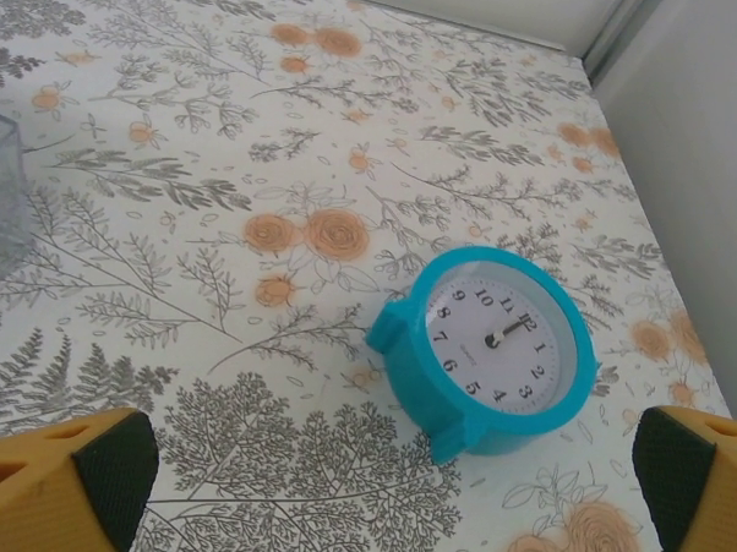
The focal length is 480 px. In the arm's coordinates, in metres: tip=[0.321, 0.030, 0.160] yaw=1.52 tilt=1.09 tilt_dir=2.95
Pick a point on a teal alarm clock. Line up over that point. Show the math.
Teal alarm clock: at (496, 350)
Where the gripper would land: (308, 521)
Gap right in the picture ≈ 0.088 m
Gap up in the picture ≈ 0.081 m
Picture right, in the arm's axes = (cos(yaw), sin(yaw)) = (cos(1.52), sin(1.52)) = (0.051, 0.999)
Picture up, in the arm's axes = (-sin(yaw), cos(yaw)) = (-0.999, 0.051)
Move = gap right · picture right + gap up · picture up = 0.088 · (0.051, 0.999) + 0.081 · (-0.999, 0.051) = (-0.076, 0.092) m
New position = tip + move = (0.321, 0.030) + (-0.076, 0.092) = (0.245, 0.122) m
Distance to move = √((-0.076)² + 0.092²) = 0.119 m
Lined up before moving (within 0.02 m)? 0.119 ≥ 0.02, so no
